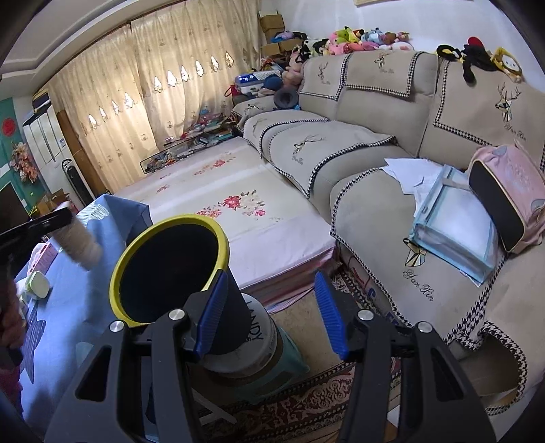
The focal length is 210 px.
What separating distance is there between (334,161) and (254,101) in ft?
4.769

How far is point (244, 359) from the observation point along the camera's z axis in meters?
0.388

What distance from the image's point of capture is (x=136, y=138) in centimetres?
223.6

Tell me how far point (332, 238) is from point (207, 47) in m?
2.712

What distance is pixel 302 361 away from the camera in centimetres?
60.4

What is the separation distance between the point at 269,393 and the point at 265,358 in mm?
329

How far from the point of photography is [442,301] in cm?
34.9

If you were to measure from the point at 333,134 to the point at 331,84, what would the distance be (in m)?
0.695

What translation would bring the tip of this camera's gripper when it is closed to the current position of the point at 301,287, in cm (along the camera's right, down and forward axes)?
(13.7, 25.2, 78.2)

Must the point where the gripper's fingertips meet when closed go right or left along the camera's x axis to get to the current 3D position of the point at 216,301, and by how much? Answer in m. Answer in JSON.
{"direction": "left", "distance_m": 0.027}

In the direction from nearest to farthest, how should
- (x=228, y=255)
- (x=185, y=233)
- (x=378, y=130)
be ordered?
(x=228, y=255), (x=185, y=233), (x=378, y=130)

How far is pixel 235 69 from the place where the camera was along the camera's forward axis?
217.8 cm

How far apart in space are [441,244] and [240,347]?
52.9 cm

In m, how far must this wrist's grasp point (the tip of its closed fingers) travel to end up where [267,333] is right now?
0.370

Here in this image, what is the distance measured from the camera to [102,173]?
2.210 metres

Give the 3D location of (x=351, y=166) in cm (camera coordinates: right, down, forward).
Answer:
(32.8, -23.1, 79.2)

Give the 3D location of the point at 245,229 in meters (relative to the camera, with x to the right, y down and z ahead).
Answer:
(-0.127, 0.034, 1.046)

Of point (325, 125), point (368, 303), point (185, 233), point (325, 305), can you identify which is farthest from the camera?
point (325, 125)

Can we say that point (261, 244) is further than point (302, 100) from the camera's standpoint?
No

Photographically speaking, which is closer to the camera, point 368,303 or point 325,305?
point 325,305

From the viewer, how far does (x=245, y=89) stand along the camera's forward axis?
1.880 m

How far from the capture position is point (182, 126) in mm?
2423

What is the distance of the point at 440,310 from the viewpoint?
0.346m

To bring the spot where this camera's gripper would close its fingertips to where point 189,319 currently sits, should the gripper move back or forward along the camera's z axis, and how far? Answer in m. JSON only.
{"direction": "back", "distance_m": 0.056}

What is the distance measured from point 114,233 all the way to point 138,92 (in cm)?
265.2

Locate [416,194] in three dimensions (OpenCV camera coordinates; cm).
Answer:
(41.5, -8.1, 49.1)

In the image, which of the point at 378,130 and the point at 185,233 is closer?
the point at 185,233
